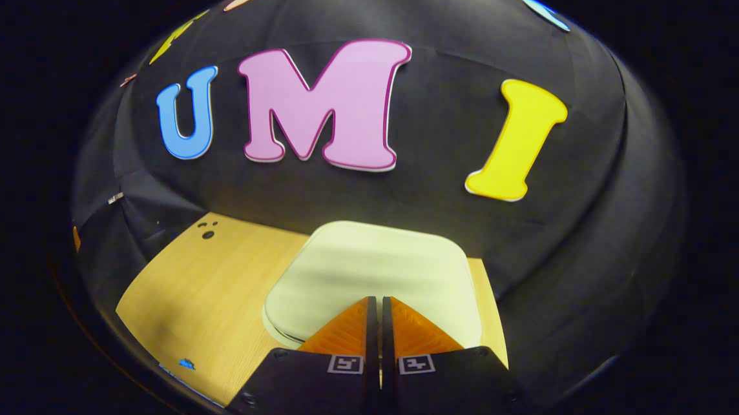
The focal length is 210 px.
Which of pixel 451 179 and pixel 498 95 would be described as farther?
pixel 451 179

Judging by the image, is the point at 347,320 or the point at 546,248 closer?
the point at 347,320

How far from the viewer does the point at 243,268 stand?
48.2 cm

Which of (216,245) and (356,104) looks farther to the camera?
(216,245)

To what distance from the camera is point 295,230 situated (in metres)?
0.611

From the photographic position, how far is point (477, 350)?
60 mm

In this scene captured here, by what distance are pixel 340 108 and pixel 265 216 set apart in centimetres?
43.5

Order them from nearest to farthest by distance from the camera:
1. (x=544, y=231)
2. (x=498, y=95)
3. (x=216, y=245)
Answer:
(x=498, y=95)
(x=544, y=231)
(x=216, y=245)

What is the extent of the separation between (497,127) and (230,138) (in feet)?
1.894

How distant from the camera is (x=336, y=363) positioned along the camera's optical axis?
0.059 m

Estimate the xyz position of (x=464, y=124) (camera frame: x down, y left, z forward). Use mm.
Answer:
(-169, -168, 316)

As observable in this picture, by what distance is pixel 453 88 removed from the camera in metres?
0.275

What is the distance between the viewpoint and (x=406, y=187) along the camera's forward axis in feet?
1.404

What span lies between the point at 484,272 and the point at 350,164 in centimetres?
52.9

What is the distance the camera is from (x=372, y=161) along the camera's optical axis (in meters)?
0.397

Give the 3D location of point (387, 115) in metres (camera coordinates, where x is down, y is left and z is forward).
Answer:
(-0.183, -0.031, 0.331)

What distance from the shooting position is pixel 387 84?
0.292 meters

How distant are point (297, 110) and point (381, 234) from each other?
0.994ft

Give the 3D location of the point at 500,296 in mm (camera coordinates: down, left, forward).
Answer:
(394, -510, 624)

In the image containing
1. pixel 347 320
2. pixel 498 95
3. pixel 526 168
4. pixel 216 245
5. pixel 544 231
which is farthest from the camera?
pixel 216 245

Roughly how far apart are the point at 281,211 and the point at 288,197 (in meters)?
0.074

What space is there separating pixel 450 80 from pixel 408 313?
1.218ft

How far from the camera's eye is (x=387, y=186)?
0.436 metres
